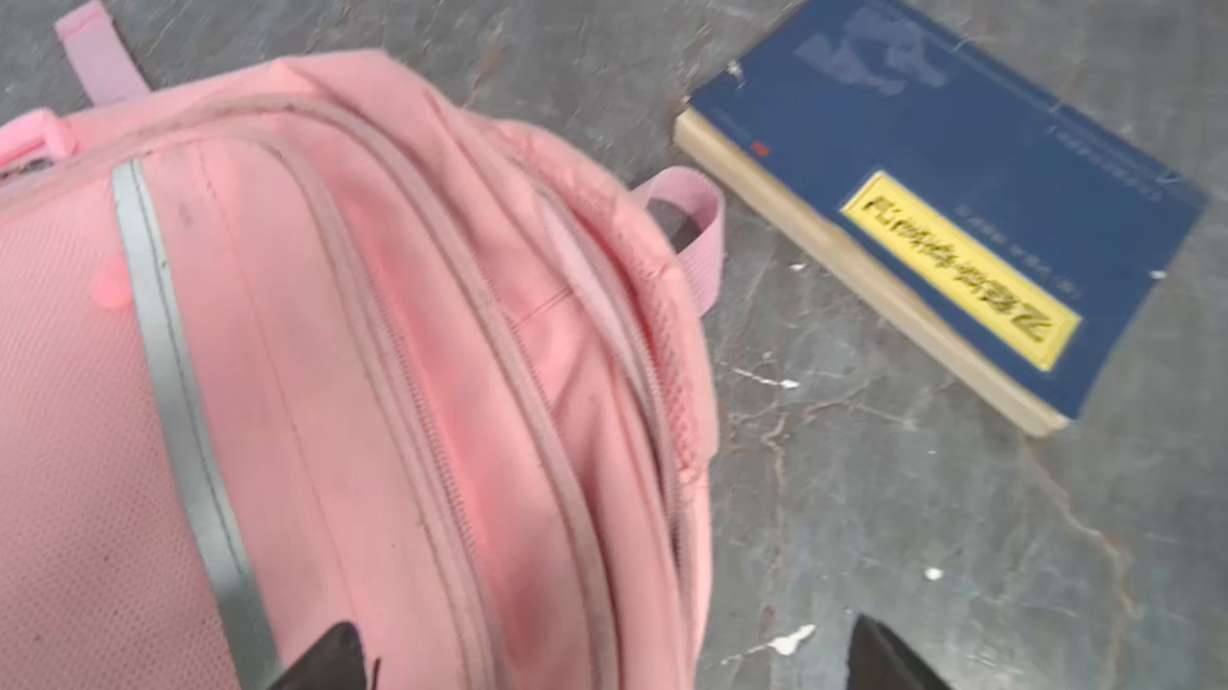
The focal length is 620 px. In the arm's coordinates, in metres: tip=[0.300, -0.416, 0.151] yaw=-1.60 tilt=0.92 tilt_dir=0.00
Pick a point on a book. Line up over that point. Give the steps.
Book: pixel (971, 203)
Where the gripper would land: (613, 640)
Gap right in the picture ≈ 0.148 m
Gap up in the picture ≈ 0.148 m
Picture right, in the arm's axes = (cos(yaw), sin(yaw)) = (cos(-1.60), sin(-1.60)) = (-0.029, -1.000)
Picture up, in the arm's axes = (-sin(yaw), cos(yaw)) = (1.000, -0.029)
Move = gap right × picture right + gap up × picture up = 0.148 × (-0.029, -1.000) + 0.148 × (1.000, -0.029) = (0.144, -0.152) m
New position = tip + move = (0.300, -0.416) + (0.144, -0.152) = (0.444, -0.568) m
Distance to move = √(0.144² + (-0.152)²) = 0.209 m
Lined up to begin with (within 0.02 m)? 0.209 ≥ 0.02, so no
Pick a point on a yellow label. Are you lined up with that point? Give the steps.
Yellow label: pixel (971, 276)
Where the gripper would land: (613, 640)
Gap right in the picture ≈ 0.140 m
Gap up in the picture ≈ 0.116 m
Picture right, in the arm's axes = (cos(yaw), sin(yaw)) = (cos(-1.60), sin(-1.60)) = (-0.029, -1.000)
Picture up, in the arm's axes = (-sin(yaw), cos(yaw)) = (1.000, -0.029)
Move = gap right × picture right + gap up × picture up = 0.140 × (-0.029, -1.000) + 0.116 × (1.000, -0.029) = (0.112, -0.143) m
New position = tip + move = (0.300, -0.416) + (0.112, -0.143) = (0.412, -0.559) m
Distance to move = √(0.112² + (-0.143)²) = 0.182 m
Lined up (within 0.02 m)? 0.182 ≥ 0.02, so no
